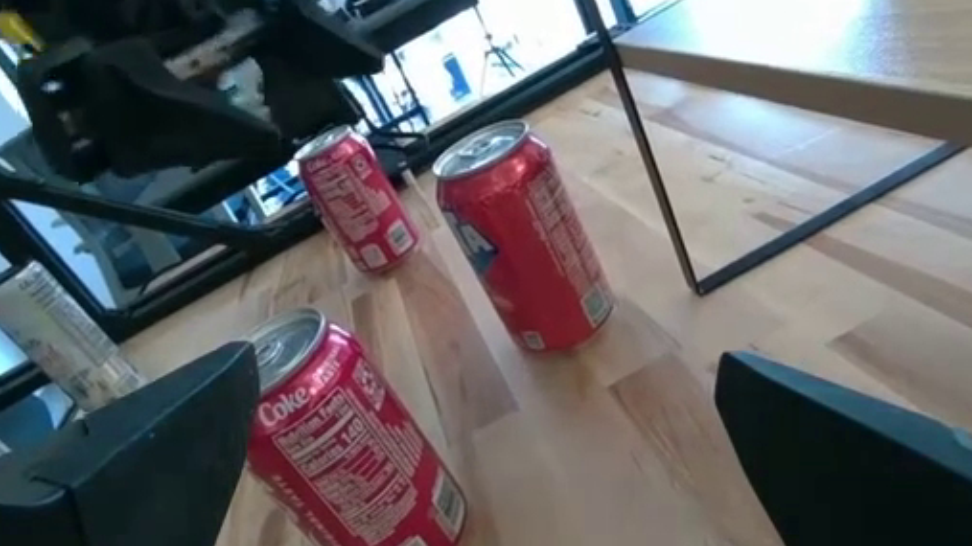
<question>Hey, how wide's the red Coca-Cola can at column 351, row 192? [inches]</question>
<answer>2.6 inches</answer>
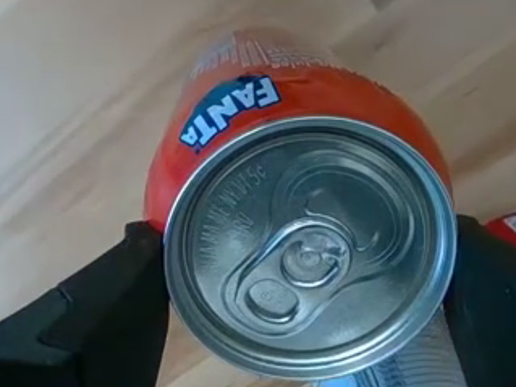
<question>Hey, how wide's the slim can at column 298, row 190? [inches]</question>
<answer>2.3 inches</answer>
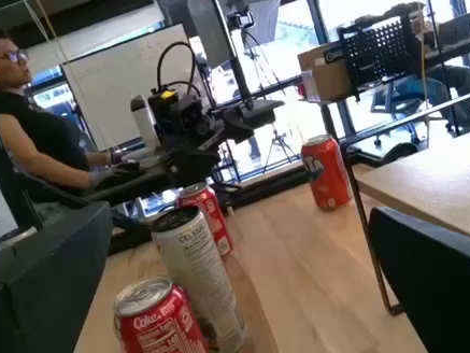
<question>Hey, how wide's the red can at column 322, row 158? [inches]</question>
<answer>2.5 inches</answer>
